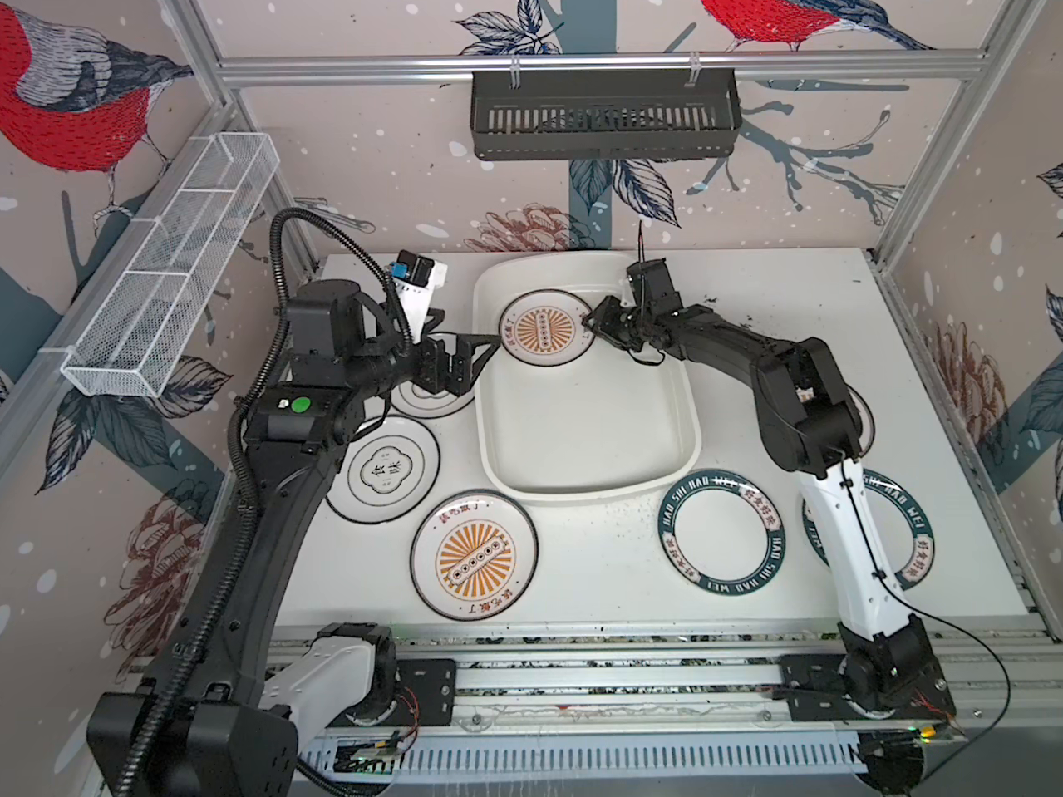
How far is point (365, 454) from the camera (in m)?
0.959
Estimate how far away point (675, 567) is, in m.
0.831
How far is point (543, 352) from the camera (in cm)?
108.1
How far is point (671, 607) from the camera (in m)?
0.818
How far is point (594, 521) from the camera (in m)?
0.890
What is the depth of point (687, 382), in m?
0.935
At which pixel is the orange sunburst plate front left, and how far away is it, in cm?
(474, 553), 85.6 cm
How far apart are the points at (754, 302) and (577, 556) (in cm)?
58.5
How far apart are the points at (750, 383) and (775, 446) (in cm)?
7.5
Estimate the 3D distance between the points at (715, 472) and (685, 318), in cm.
25.0
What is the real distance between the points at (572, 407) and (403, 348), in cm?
44.8
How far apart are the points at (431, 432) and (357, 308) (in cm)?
44.8
